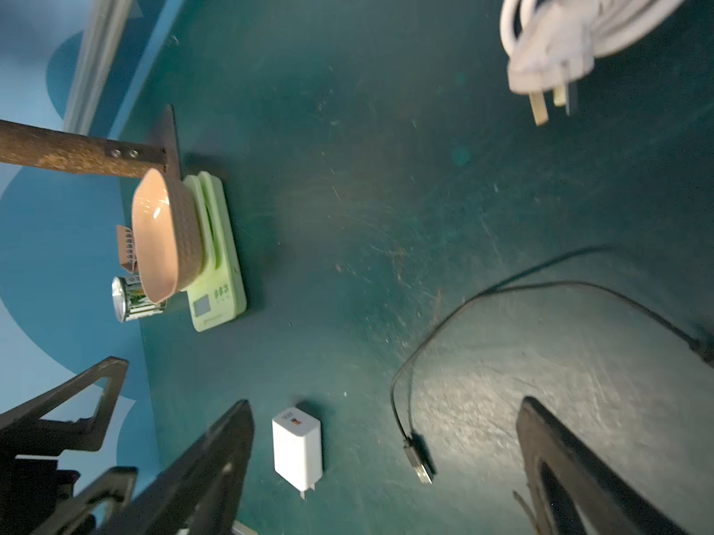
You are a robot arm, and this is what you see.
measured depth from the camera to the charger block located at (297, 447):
304 millimeters
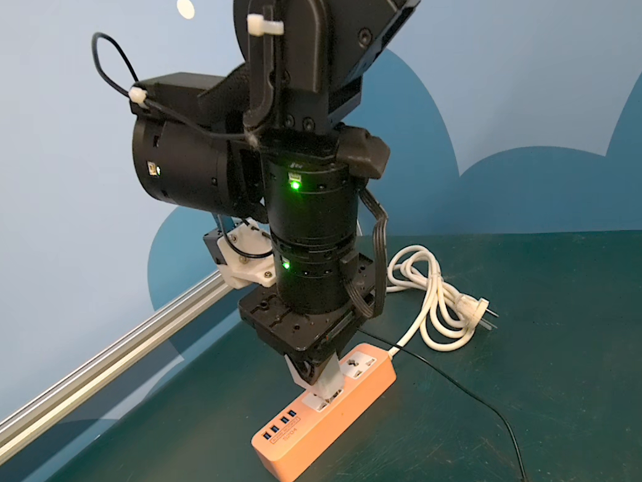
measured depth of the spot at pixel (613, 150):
503 millimeters
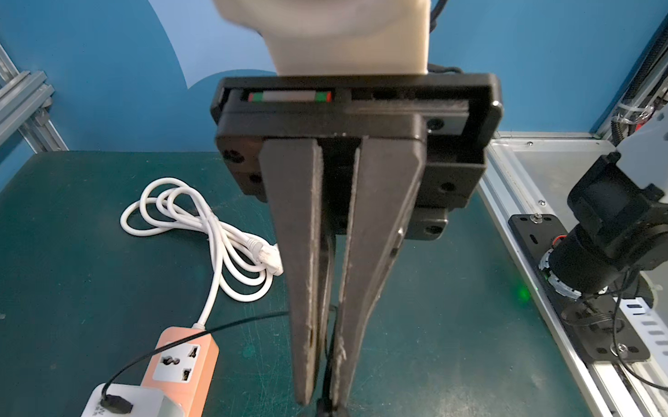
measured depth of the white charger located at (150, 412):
192 millimeters
